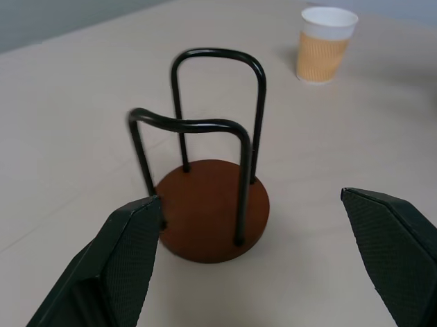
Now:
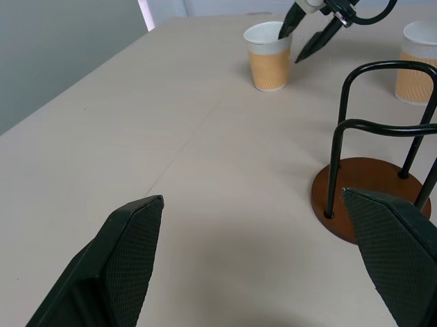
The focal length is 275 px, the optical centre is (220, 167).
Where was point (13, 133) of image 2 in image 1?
[34, 59]
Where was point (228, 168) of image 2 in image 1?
hidden
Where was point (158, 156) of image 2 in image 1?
hidden
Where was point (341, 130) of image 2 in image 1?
moved
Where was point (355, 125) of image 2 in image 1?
moved
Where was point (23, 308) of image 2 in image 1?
out of view
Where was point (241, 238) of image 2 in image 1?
hidden
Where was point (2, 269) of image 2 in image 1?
out of view
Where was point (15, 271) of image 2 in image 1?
out of view
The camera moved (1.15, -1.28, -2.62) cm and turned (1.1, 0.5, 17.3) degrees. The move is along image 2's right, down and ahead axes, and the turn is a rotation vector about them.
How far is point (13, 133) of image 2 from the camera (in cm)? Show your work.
Match in image 1: (34, 59)
Lens distortion: small
With the camera's turn undone = (34, 59) rotated by (-1.1, -0.5, -17.3) degrees = (9, 125)
Parallax in y = 125 - 133 = -8 px, too small to triangulate
Depth ~ 49.4 cm
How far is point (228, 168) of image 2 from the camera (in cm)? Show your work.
Match in image 1: hidden, so can't triangulate
Depth ~ 31.7 cm
